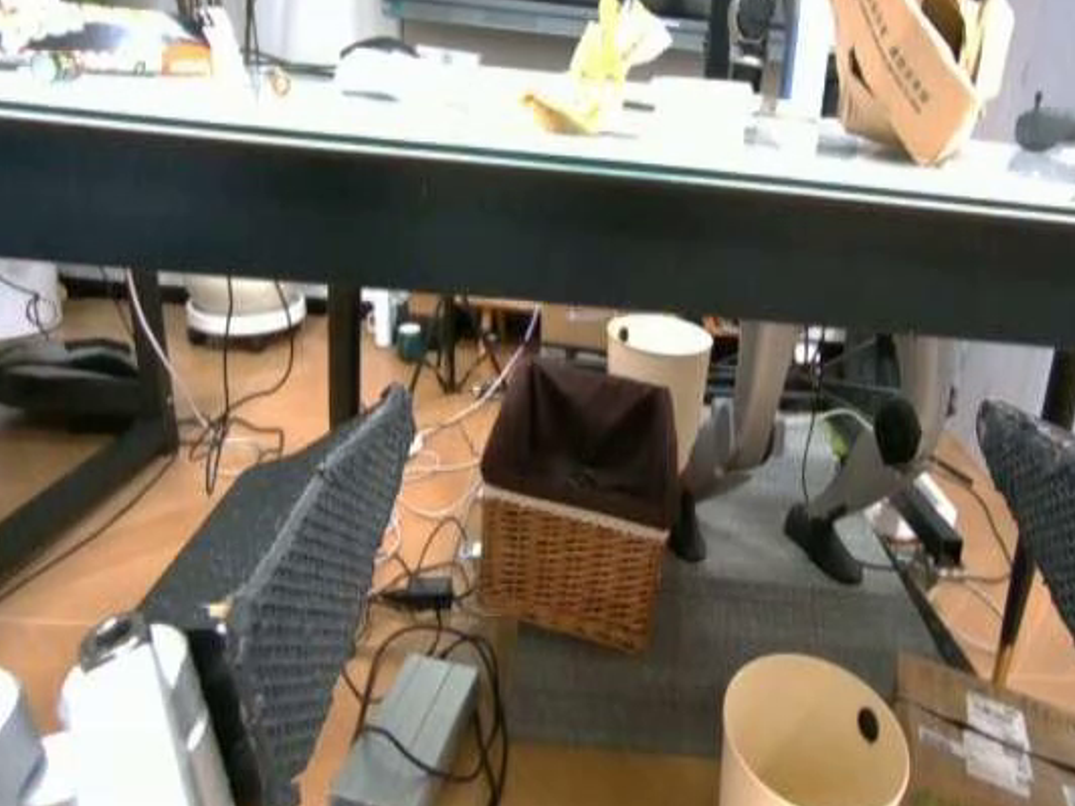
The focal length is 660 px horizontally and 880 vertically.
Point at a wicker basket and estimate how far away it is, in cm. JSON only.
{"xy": [574, 570], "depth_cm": 108.2}
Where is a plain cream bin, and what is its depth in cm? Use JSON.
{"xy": [817, 752], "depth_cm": 91.1}
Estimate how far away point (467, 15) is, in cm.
237.1
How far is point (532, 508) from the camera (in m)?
1.05
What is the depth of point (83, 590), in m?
1.28
